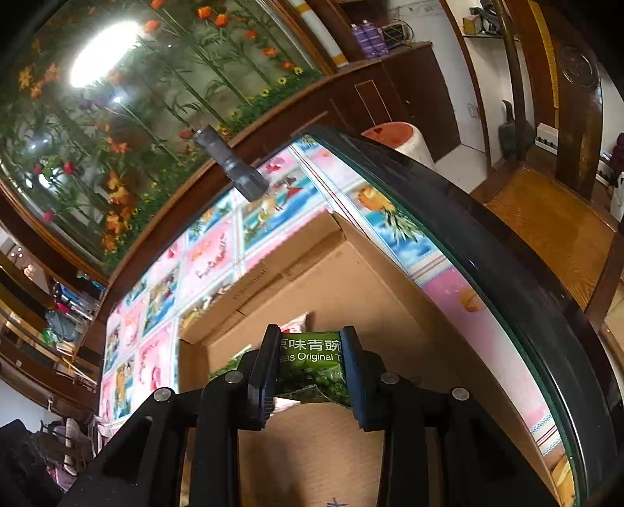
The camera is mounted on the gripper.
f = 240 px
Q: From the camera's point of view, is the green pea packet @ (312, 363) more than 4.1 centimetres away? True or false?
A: true
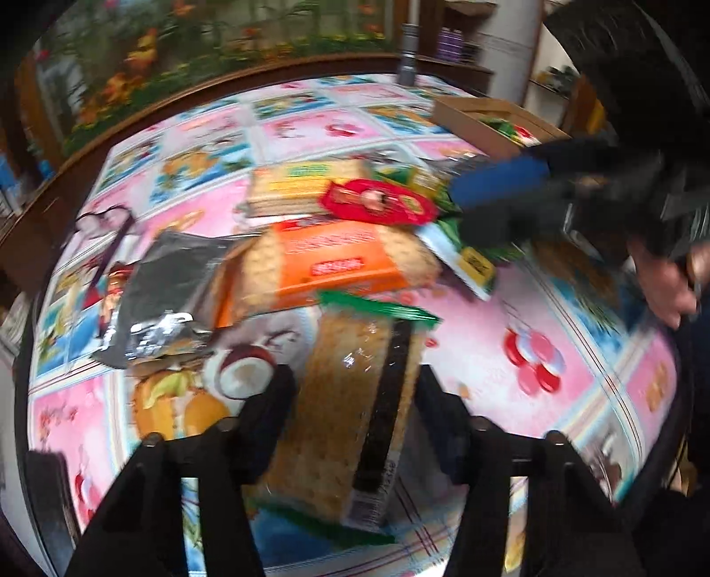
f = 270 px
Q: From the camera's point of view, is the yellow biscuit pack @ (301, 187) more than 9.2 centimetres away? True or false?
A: true
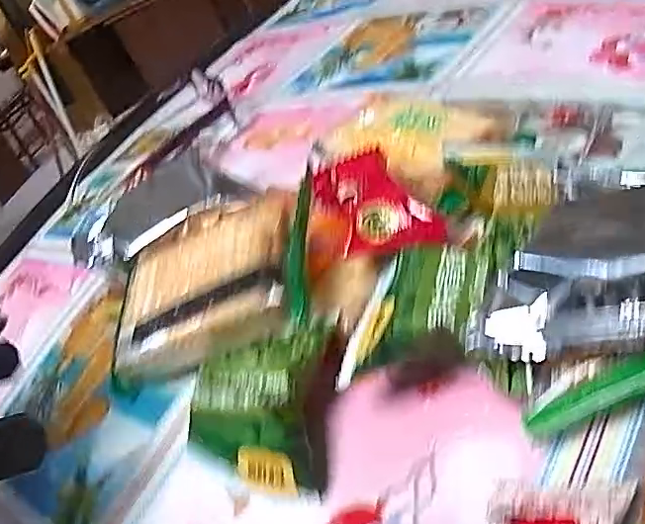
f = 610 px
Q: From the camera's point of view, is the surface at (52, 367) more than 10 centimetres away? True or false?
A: true
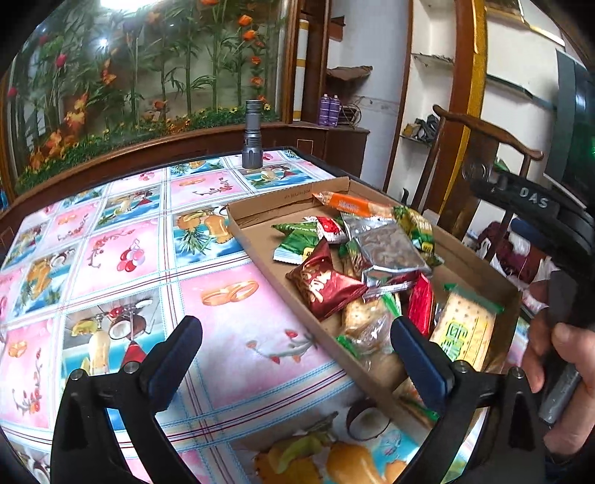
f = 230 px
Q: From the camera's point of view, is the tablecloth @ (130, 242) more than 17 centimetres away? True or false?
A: true
